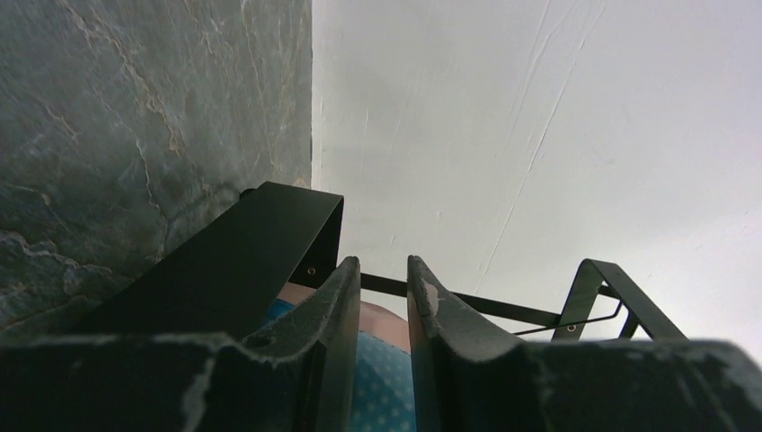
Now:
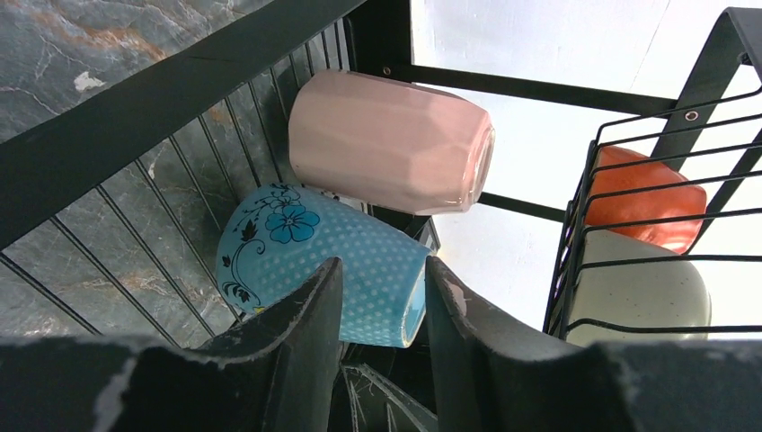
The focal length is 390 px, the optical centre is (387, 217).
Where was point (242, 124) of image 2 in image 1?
hidden
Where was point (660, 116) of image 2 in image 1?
[551, 328]
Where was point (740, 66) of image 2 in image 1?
[599, 295]
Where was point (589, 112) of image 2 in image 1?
[466, 263]
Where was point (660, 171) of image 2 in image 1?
hidden
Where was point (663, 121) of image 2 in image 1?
[552, 330]
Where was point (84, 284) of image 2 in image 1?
out of view
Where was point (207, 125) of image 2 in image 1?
hidden
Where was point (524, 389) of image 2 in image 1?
on the gripper
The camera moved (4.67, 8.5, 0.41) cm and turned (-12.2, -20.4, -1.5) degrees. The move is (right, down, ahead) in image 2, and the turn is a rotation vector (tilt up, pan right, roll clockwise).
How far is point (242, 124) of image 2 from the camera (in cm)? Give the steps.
In image 1: hidden, so can't triangulate
Depth by eye ≈ 23.4 cm
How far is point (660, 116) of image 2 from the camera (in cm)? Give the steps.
In image 1: (551, 328)
Lens distortion: small
With the camera's turn undone = (551, 328) rotated by (12.2, 20.4, 1.5) degrees = (737, 265)
Parallax in y = 265 − 116 = 149 px
Pixels from centre = 265 − 217 = 48 px
Depth = (focal length × move down − pixels from centre × move ahead) / parallax = (390 × 8.5 − 48 × 0.41) / 149 = (3315 − 19.68) / 149 = 3295.32 / 149 = 22.1 cm
